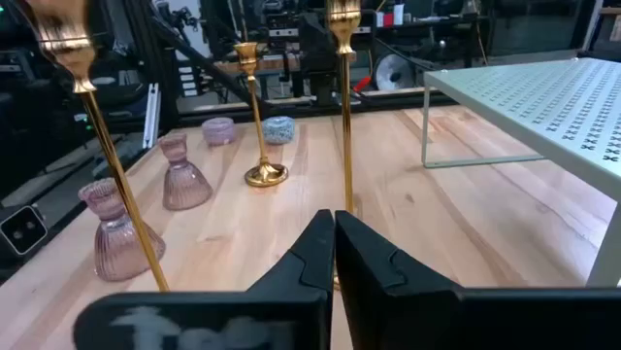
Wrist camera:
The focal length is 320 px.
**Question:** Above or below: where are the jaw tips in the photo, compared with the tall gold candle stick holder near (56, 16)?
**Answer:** below

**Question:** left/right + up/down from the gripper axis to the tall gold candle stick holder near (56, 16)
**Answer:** left: 125 millimetres, then up: 73 millimetres

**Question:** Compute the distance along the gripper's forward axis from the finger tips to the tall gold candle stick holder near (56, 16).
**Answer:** 61 millimetres

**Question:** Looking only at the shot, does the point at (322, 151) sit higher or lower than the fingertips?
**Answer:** higher

